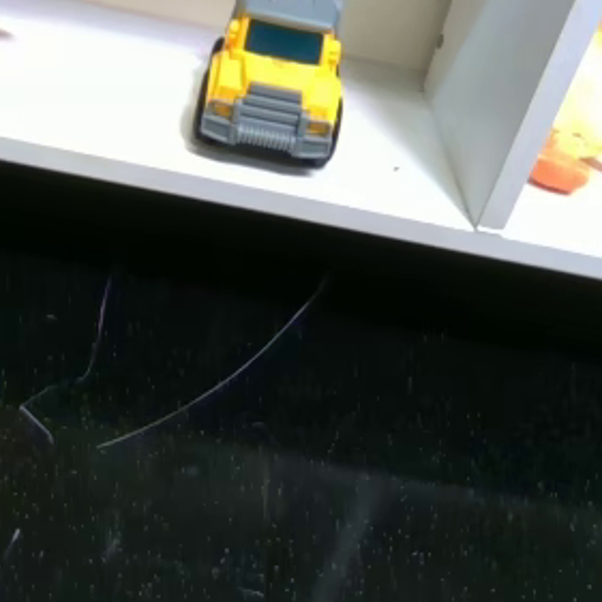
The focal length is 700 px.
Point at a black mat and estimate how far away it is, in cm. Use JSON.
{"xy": [221, 457], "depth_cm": 29.8}
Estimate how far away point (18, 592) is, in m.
0.235
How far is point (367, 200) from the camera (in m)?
0.303
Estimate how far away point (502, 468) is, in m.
0.324
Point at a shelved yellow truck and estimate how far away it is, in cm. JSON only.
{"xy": [273, 78], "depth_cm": 27.9}
